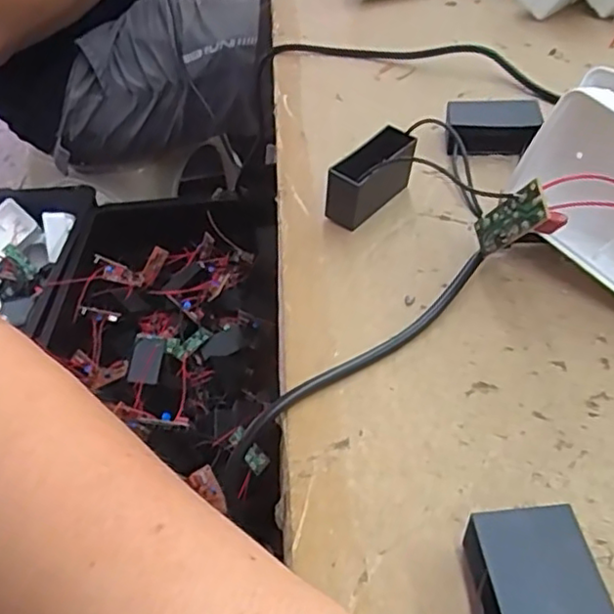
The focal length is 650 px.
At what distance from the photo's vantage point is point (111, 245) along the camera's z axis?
824mm

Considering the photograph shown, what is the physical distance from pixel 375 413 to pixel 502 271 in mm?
94

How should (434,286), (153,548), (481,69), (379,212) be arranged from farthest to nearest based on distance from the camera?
1. (481,69)
2. (379,212)
3. (434,286)
4. (153,548)

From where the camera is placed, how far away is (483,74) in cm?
41.3

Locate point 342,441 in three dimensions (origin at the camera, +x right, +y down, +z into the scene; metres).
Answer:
(0.012, 0.046, 0.221)

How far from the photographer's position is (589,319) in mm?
256

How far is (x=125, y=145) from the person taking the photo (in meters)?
1.01

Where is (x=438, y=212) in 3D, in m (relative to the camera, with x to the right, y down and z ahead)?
(0.064, -0.046, 0.315)

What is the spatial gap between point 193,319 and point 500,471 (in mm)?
522

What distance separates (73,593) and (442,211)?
236mm

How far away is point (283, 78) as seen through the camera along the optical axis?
1.428ft

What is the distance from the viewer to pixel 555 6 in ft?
1.64

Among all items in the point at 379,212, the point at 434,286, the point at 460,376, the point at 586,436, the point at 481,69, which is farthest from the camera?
the point at 481,69

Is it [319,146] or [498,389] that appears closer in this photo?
[498,389]

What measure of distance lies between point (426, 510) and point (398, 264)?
12.0cm

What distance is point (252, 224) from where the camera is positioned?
2.683 feet

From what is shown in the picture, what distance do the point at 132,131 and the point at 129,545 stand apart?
3.014ft

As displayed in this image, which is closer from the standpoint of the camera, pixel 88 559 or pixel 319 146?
pixel 88 559

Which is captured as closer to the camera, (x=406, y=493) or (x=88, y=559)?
(x=88, y=559)

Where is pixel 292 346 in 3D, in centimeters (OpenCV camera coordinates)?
(-0.6, 1.6, 25.4)

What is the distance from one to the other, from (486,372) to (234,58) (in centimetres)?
72.5

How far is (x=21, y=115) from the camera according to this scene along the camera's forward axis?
984mm

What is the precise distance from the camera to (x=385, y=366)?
24.4 centimetres
